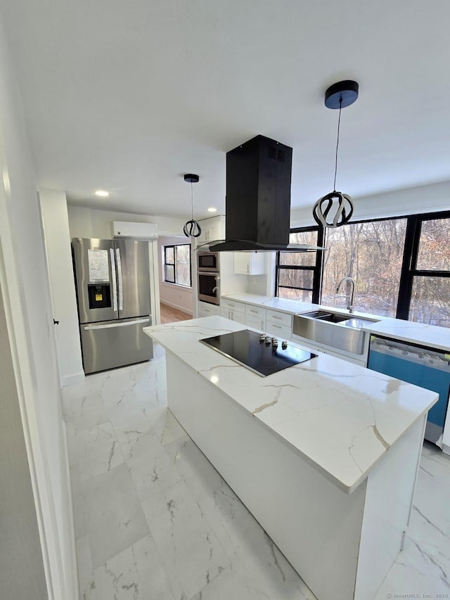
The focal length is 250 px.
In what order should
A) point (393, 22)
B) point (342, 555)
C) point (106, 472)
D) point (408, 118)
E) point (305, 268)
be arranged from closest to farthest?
point (393, 22), point (342, 555), point (408, 118), point (106, 472), point (305, 268)

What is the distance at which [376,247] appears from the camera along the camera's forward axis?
120 inches

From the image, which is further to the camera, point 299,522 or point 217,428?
point 217,428

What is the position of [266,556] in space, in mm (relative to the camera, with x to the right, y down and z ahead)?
(216, 1341, 1293)

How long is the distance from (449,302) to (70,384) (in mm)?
4326

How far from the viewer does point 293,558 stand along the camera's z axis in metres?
1.24

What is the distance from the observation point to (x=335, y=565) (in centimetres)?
105

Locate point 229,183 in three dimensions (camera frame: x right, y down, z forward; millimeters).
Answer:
(35, -893, 1899)

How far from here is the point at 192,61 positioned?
1.01m

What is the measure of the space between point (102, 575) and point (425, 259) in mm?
3577

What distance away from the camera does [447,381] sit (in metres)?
1.95

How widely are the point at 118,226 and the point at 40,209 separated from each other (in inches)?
54.4

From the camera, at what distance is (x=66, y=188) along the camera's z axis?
2.70m

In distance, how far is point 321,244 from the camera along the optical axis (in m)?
3.67

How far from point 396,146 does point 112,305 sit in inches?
132

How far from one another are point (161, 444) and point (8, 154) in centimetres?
213

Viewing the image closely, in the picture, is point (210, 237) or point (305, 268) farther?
point (210, 237)

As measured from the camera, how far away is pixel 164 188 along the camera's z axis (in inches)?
108

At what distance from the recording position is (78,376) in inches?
122

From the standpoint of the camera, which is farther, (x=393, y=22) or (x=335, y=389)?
(x=335, y=389)

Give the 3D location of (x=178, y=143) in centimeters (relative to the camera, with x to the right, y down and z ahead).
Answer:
(-32, -108, 170)

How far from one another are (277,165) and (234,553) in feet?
7.74

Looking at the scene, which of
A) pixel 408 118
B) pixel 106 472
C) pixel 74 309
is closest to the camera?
pixel 408 118
